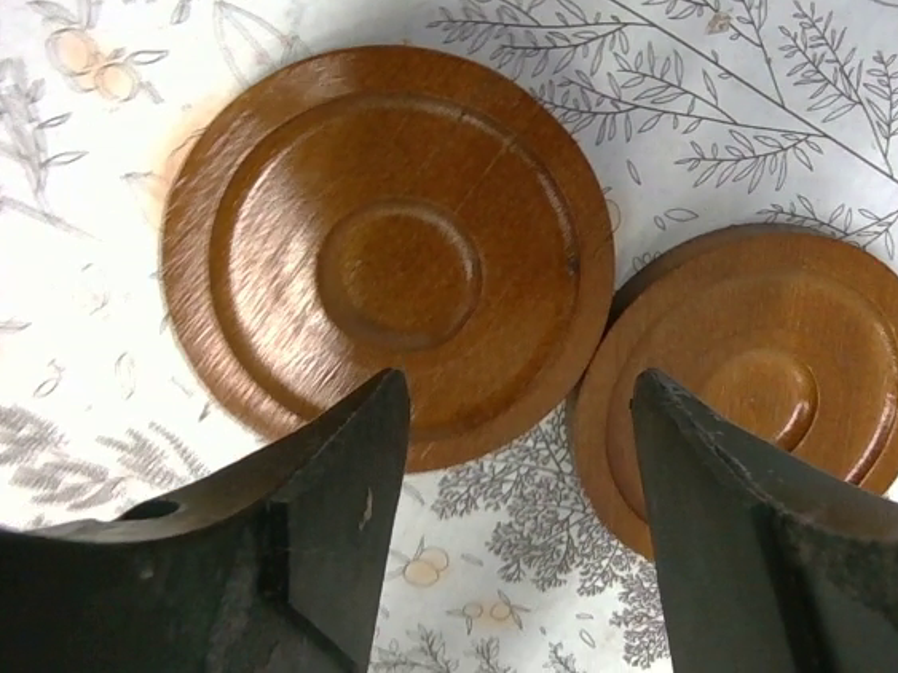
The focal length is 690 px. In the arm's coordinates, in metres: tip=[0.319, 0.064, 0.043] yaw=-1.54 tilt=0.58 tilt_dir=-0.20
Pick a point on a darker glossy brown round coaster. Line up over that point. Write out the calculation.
Darker glossy brown round coaster: at (388, 227)
Spot straight below the gripper: (502, 329)
Gap right in the image ~ -0.028 m
Gap up in the image ~ 0.028 m
Image right, in the arm's axes = (cos(yaw), sin(yaw)) = (cos(-1.54), sin(-1.54)) = (0.031, -1.000)
Image up, in the arm's axes = (-sin(yaw), cos(yaw)) = (1.000, 0.031)
Move = gap right * image right + gap up * image up = -0.028 * (0.031, -1.000) + 0.028 * (1.000, 0.031) = (0.027, 0.029) m
New position = tip + move = (0.319, 0.064) + (0.027, 0.029) = (0.346, 0.093) m
Length of the move = sqrt(0.027**2 + 0.029**2) = 0.040 m
Lined up before the move (within 0.02 m)? 0.040 >= 0.02, so no
